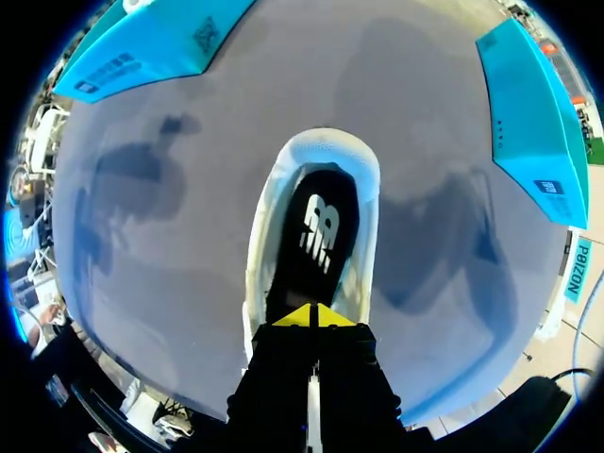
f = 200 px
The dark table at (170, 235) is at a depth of 19.0 cm.
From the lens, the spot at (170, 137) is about 16.9 cm away.
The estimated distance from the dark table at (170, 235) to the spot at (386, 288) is 26.1 cm.
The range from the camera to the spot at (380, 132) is 18.2 cm.
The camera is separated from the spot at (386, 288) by 21.2 cm.
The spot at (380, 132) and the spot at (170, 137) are 24.1 cm apart.
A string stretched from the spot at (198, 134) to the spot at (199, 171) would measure 4.3 cm.
